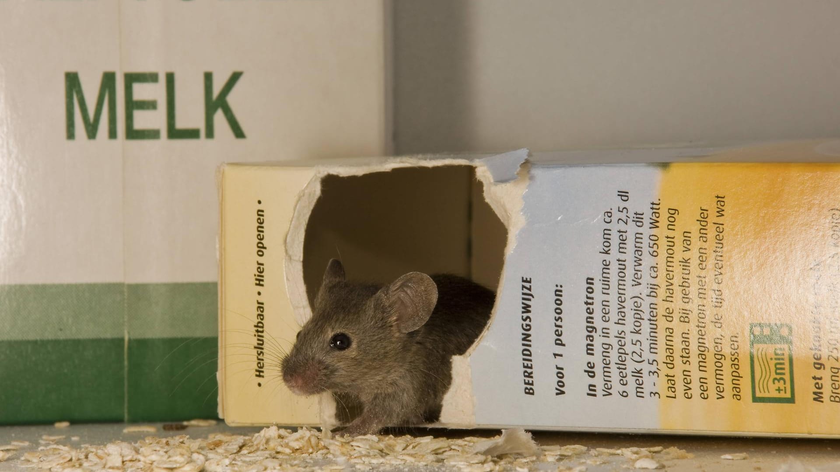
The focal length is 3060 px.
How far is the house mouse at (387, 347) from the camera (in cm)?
69.2
